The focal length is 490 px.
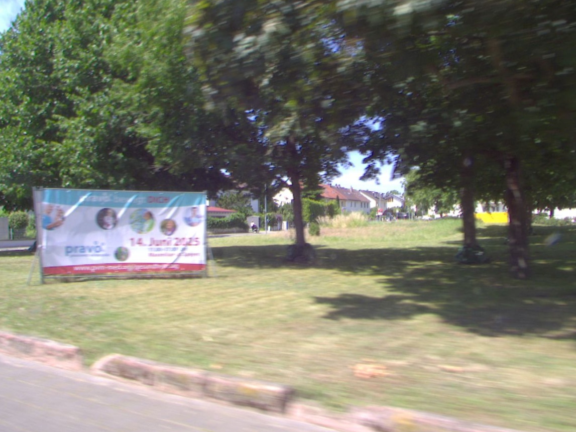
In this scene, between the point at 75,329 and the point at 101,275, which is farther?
the point at 101,275

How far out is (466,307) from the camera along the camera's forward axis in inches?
302

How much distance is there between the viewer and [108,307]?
24.2ft

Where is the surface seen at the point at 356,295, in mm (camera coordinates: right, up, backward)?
(1261, -1403, -8988)

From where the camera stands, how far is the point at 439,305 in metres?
8.01

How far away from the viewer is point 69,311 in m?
6.89

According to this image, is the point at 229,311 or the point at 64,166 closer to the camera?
the point at 229,311

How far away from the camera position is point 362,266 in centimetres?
1491

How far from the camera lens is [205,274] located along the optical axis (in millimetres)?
11383

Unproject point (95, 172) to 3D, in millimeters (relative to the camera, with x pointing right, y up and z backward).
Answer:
(-6015, 1304, -15378)

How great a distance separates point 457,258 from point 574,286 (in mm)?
7204

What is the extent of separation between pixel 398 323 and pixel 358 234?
28.5 meters

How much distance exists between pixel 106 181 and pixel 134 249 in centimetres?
545

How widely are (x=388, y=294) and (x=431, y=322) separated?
277cm

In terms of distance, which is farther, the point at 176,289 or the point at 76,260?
the point at 76,260

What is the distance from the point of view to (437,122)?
1112 centimetres

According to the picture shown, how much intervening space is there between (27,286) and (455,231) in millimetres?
33493

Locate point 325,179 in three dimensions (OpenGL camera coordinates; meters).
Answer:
(1.34, 1.25, -17.68)

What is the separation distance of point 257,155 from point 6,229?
34.1 m

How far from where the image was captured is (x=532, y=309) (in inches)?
295

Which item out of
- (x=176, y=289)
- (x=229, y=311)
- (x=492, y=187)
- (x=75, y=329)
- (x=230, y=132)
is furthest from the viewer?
(x=492, y=187)

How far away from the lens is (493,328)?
5900 mm

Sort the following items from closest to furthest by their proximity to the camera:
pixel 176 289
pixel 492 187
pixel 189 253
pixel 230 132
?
pixel 176 289
pixel 189 253
pixel 230 132
pixel 492 187
